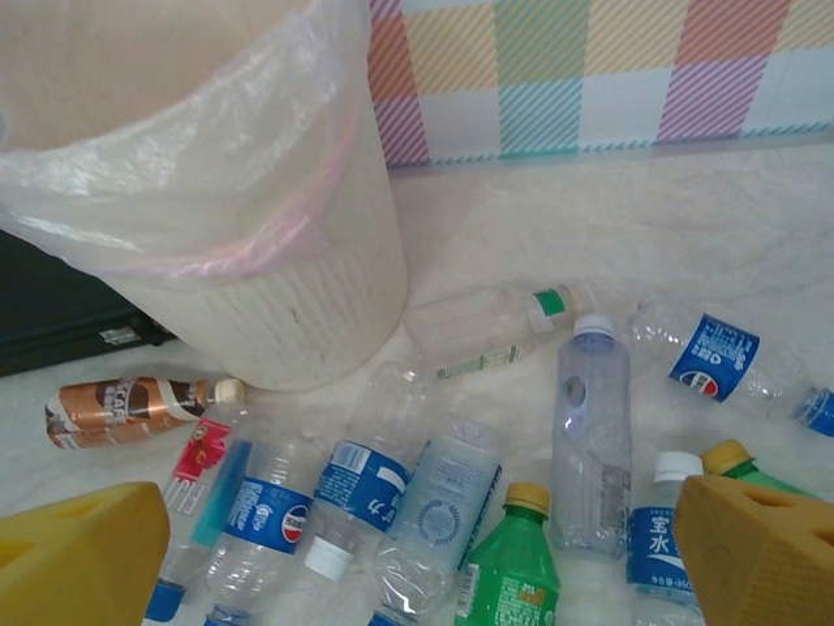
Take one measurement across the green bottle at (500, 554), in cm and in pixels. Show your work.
Physical span ≈ 5.4 cm
Opposite edges: (468, 554), (551, 554)
Apparent span = 551 − 468 = 83 px
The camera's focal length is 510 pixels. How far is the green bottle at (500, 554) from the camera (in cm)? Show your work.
Distance = focal length × physical span / apparent span = 510 × 5.4 / 83 = 33.2 cm
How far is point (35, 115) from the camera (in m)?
0.36
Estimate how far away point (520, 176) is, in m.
0.58
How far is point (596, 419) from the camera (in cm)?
37.1
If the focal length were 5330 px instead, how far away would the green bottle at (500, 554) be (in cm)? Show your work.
Distance = focal length × physical span / apparent span = 5330 × 5.4 / 83 = 346.8 cm
